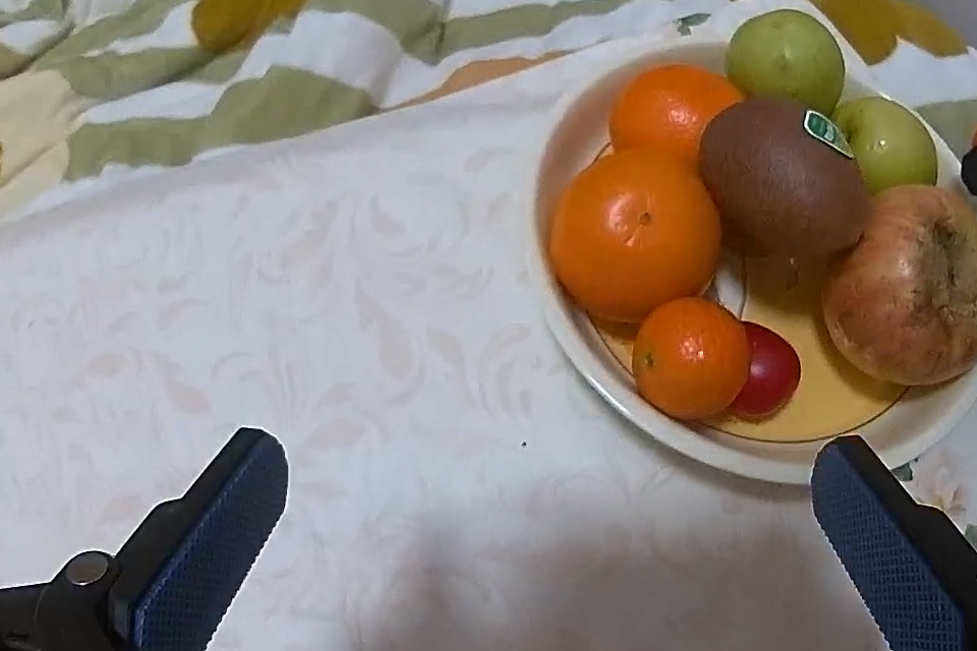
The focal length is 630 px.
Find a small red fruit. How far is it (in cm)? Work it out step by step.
Pixel: (773, 362)
Endpoints: (761, 418), (774, 331)
Span in pixels = √((774 − 761)² + (418 − 331)²) = 88 px
Physical span ≈ 2.9 cm
Distance = focal length × physical span / span in pixels = 630 × 2.9 / 88 = 20.8 cm
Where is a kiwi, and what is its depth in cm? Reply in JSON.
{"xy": [773, 174], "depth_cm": 18.2}
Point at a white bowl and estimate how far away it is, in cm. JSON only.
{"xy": [910, 426], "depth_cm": 18.9}
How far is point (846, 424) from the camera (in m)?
0.209
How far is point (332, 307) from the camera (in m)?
0.235
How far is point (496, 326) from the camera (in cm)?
23.4
